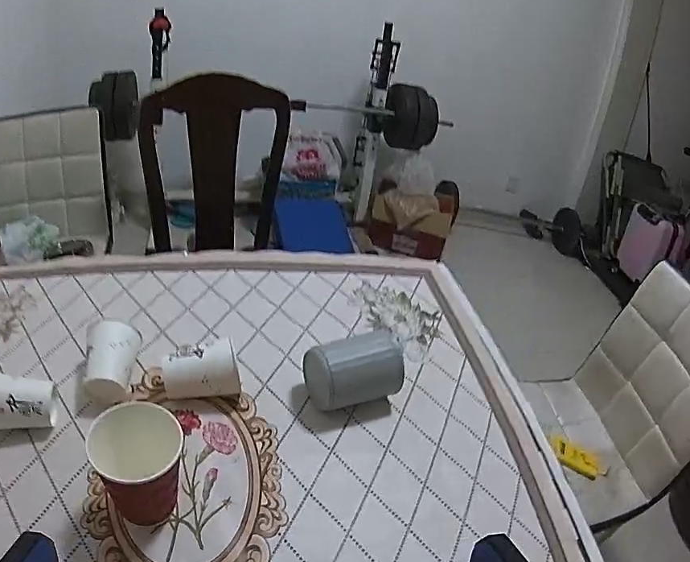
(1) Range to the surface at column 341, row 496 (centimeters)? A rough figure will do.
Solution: Roughly 50 cm from the viewpoint.
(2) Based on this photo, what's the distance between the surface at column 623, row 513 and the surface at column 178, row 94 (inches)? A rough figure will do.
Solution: I'd say 60 in.
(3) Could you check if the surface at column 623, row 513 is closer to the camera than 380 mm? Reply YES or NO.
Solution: NO
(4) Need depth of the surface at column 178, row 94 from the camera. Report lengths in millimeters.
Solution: 1268 mm.
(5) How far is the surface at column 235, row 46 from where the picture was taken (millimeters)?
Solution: Depth: 2178 mm.
